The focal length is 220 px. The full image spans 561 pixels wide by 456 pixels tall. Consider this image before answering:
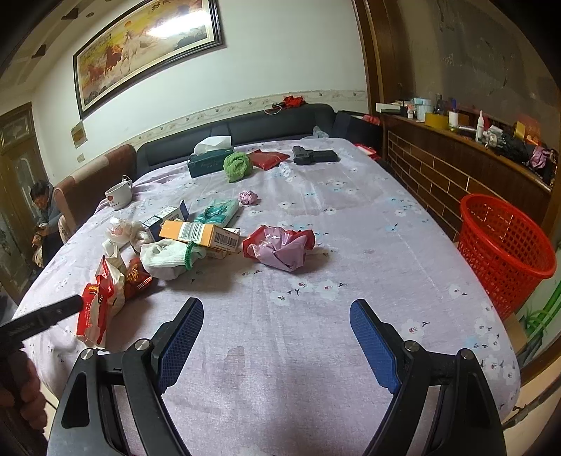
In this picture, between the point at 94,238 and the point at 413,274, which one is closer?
the point at 413,274

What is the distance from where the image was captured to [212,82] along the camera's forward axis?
55.49 inches

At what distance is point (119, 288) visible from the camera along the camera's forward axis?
0.655ft

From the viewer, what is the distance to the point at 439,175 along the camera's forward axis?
0.615 metres

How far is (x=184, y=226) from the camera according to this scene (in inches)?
9.50

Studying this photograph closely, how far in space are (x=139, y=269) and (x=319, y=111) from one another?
1.625m

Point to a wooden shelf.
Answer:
(473, 164)

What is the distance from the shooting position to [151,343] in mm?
67

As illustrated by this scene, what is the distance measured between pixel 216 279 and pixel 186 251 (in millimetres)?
59

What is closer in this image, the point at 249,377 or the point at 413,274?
the point at 249,377

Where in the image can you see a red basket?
(505, 245)

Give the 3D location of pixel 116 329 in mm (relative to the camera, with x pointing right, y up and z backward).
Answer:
(-192, -104, -189)

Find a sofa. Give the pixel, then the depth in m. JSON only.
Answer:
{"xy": [245, 129], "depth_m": 1.453}

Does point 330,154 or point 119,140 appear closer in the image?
point 330,154

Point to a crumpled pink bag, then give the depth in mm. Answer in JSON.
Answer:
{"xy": [280, 245], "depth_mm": 219}

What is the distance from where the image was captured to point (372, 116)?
1.155 meters

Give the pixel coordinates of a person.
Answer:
(44,207)

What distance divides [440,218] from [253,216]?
0.752 meters

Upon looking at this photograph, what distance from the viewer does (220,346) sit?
0.564 feet

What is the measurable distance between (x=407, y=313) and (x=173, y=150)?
74.24 inches

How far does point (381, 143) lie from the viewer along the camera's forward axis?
47.42 inches

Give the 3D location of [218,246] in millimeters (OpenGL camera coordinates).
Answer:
(-63, -5, -227)
